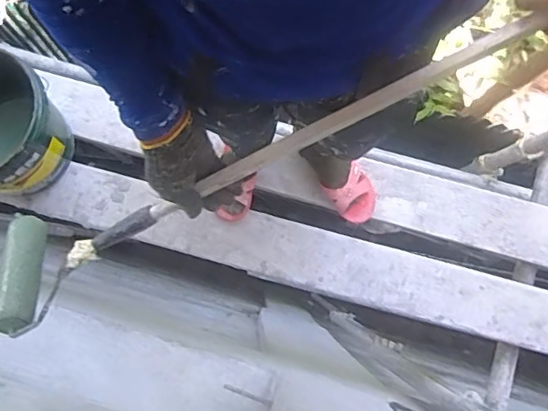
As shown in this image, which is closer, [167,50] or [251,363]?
[167,50]

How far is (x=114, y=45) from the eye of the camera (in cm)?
48.5

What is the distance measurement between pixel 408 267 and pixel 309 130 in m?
0.829

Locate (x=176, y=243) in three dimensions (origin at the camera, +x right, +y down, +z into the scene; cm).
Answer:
(-25.4, 9.4, 137.4)

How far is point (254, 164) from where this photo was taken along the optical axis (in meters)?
0.681

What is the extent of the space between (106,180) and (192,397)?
0.591 metres

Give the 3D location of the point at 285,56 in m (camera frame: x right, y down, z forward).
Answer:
(0.010, -0.132, 0.454)

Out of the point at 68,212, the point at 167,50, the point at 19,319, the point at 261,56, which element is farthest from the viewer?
the point at 68,212

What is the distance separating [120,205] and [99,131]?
21.7 centimetres

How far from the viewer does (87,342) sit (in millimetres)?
1428

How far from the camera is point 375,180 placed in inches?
56.93

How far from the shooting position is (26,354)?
136.1cm

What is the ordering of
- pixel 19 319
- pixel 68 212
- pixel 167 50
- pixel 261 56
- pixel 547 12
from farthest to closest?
pixel 68 212
pixel 19 319
pixel 547 12
pixel 167 50
pixel 261 56

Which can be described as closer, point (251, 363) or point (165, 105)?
point (165, 105)

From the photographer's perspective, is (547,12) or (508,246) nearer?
(547,12)

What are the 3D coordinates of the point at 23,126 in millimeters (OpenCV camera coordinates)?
(-726, -230, 1479)

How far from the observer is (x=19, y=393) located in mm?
1289

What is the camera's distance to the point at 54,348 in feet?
4.572

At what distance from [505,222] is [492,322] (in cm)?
25.0

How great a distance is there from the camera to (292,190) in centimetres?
141.3

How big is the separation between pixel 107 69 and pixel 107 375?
42.70 inches

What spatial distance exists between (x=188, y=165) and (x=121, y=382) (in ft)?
3.124

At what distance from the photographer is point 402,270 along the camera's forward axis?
4.624 feet
